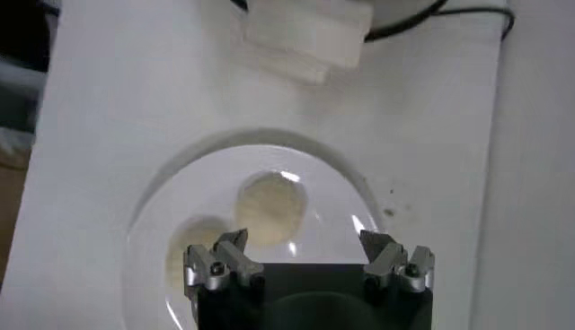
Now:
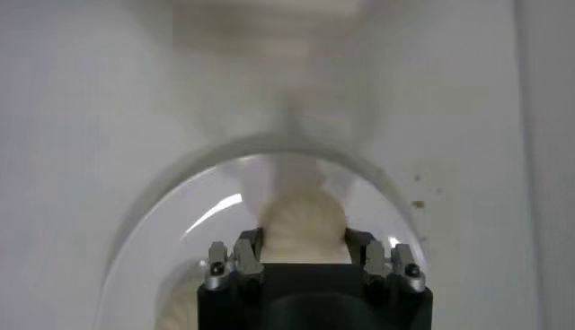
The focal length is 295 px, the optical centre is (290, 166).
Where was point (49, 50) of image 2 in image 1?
[109, 19]
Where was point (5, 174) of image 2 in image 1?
[58, 127]
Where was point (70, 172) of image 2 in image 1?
[114, 132]
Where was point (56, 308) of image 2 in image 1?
[89, 255]
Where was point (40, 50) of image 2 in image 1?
[101, 19]
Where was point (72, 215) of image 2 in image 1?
[112, 172]
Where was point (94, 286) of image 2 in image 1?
[125, 239]
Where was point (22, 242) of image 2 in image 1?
[66, 191]
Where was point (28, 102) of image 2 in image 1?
[85, 64]
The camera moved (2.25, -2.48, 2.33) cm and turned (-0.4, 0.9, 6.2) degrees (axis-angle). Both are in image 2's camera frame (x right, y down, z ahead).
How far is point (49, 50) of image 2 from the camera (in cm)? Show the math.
Same point in image 1: (109, 19)
Lens distortion: small
Corrected for the turn = (109, 19) rotated by (0.4, -0.9, -6.2) degrees = (87, 36)
Shift in x = 87 - 49 = 38 px
Pixels from centre = 87 - 290 = -203 px
Depth = (focal length * move right - pixels from centre * move ahead) / shift = (295 * 2.25 - (-203) * 2.33) / 38 = (663.75 - (-472.99)) / 38 = 1136.74 / 38 = 29.9 cm
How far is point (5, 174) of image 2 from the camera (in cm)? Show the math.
Same point in image 1: (58, 127)
Lens distortion: small
Corrected for the turn = (58, 127) rotated by (0.4, -0.9, -6.2) degrees = (47, 150)
Shift in x = 47 - 5 = 42 px
Pixels from centre = 47 - 290 = -243 px
Depth = (focal length * move right - pixels from centre * move ahead) / shift = (295 * 2.25 - (-243) * 2.33) / 42 = (663.75 - (-566.19)) / 42 = 1229.94 / 42 = 29.3 cm
